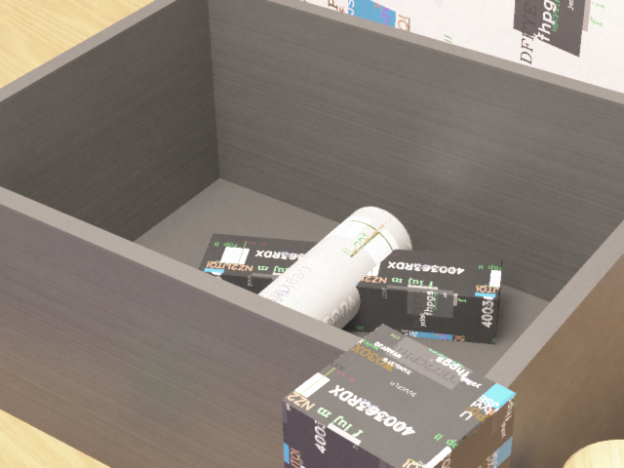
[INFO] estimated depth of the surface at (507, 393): 56 cm.
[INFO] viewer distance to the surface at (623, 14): 116 cm.
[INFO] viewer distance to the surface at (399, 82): 94 cm.
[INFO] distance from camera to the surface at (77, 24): 132 cm.
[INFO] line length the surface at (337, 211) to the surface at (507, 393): 48 cm.
